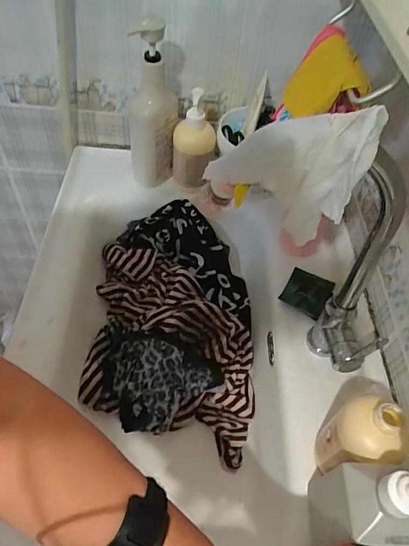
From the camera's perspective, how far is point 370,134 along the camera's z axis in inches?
13.00

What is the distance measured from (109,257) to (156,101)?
27.9 centimetres

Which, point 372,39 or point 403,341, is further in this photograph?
point 372,39

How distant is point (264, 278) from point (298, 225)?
1.148 feet

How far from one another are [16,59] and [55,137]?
0.515 ft

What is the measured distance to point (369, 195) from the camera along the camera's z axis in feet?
2.077

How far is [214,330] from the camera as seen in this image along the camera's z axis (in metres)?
0.689

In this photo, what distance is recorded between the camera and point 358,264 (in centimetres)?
45.8

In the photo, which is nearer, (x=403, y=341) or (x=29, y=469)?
(x=29, y=469)

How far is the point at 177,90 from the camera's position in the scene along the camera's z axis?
0.772 metres

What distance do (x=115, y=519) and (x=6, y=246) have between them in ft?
3.177

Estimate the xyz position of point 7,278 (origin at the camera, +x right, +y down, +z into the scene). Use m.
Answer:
(-0.585, 0.015, 1.210)

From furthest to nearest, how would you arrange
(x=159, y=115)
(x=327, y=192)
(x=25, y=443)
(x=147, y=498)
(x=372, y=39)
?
(x=159, y=115), (x=372, y=39), (x=327, y=192), (x=147, y=498), (x=25, y=443)

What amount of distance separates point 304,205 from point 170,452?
439mm

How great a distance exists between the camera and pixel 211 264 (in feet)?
2.630

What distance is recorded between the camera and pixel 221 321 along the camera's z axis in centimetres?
69.1

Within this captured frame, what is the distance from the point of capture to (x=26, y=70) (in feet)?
2.364

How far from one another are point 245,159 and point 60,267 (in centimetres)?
43.2

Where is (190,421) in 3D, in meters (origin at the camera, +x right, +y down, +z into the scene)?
(-0.021, 0.229, 0.633)

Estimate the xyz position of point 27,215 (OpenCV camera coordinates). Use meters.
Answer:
(-0.429, -0.139, 0.990)

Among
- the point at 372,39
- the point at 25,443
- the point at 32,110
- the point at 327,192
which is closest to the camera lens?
the point at 25,443

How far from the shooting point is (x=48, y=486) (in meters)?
0.283
